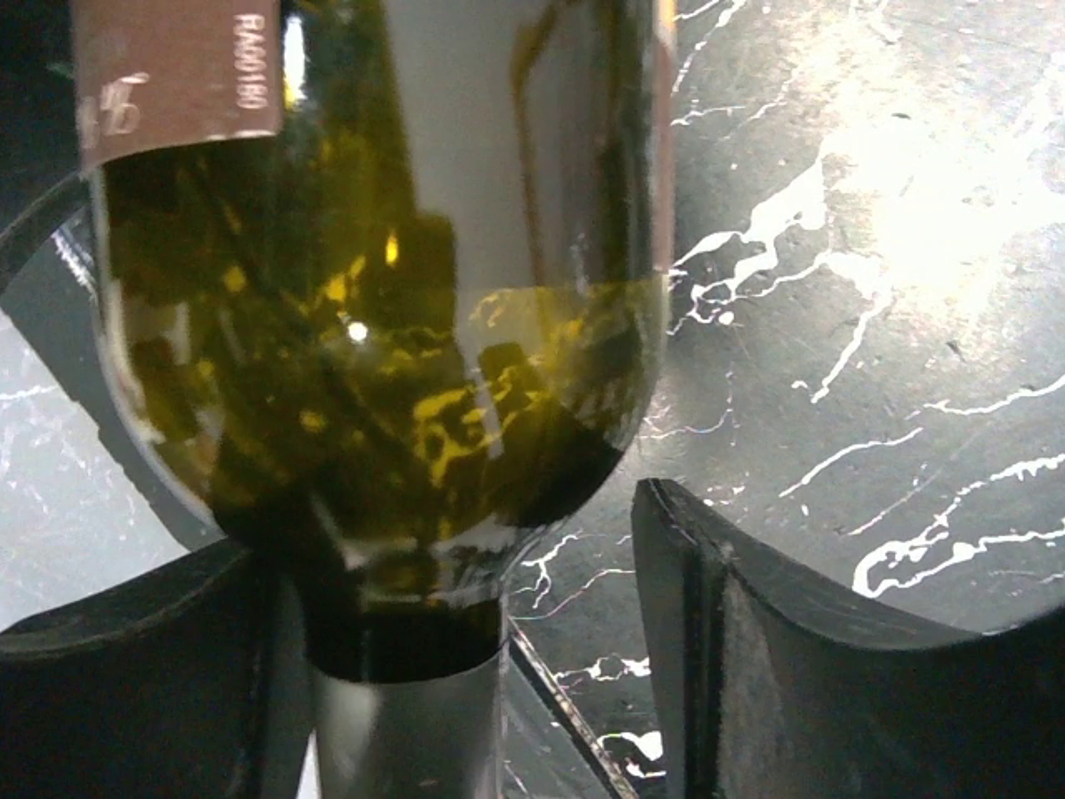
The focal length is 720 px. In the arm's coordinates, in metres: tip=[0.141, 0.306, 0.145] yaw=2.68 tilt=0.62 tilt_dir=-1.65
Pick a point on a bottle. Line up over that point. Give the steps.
Bottle: pixel (378, 165)
Spot straight below the gripper: (495, 492)
Offset right in the picture ~ 0.009 m (measured in the arm's xy plane; from this camera angle, the point appears left of the landing spot)
Offset up in the picture ~ 0.063 m
Picture right, in the arm's axes = (cos(yaw), sin(yaw)) = (cos(2.68), sin(2.68)) = (-0.895, 0.445)
Picture up, in the arm's axes = (-sin(yaw), cos(yaw)) = (-0.445, -0.895)
Move = offset right * picture right + offset up * picture up = 0.009 * (-0.895, 0.445) + 0.063 * (-0.445, -0.895) = (-0.036, -0.052) m
Target = tip + move = (0.141, 0.306) + (-0.036, -0.052) = (0.105, 0.254) m
Distance to move = sqrt((-0.036)**2 + (-0.052)**2) = 0.063 m
Already lined up (within 0.02 m)? 0.063 >= 0.02, so no
